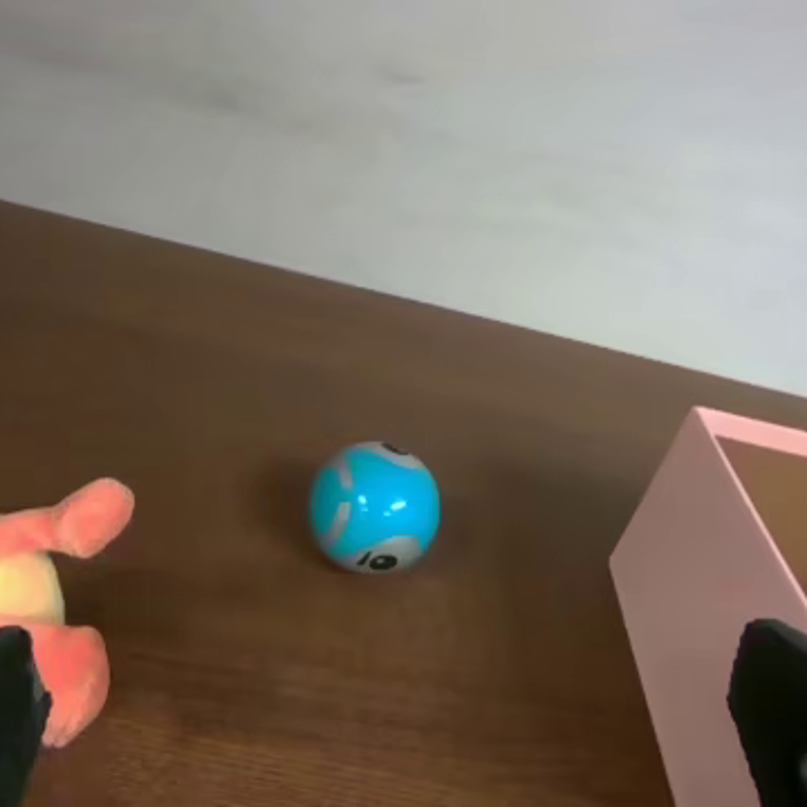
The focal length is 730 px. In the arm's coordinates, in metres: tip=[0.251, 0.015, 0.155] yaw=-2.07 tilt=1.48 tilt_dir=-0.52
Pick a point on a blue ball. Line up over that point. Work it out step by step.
Blue ball: at (375, 503)
Spot straight below the gripper: below the image
Offset right in the image ≈ 0.020 m
Offset up in the image ≈ 0.180 m
Image right, in the arm's axes = (cos(yaw), sin(yaw)) = (cos(-2.07), sin(-2.07)) = (-0.479, -0.878)
Image up, in the arm's axes = (-sin(yaw), cos(yaw)) = (0.878, -0.479)
Move = offset right × image right + offset up × image up = 0.020 × (-0.479, -0.878) + 0.180 × (0.878, -0.479) = (0.148, -0.104) m
Target = tip + move = (0.251, 0.015) + (0.148, -0.104) = (0.399, -0.089) m
Length of the move = √(0.148² + (-0.104)²) = 0.181 m
Lined up before the move (within 0.02 m)? 0.181 ≥ 0.02, so no
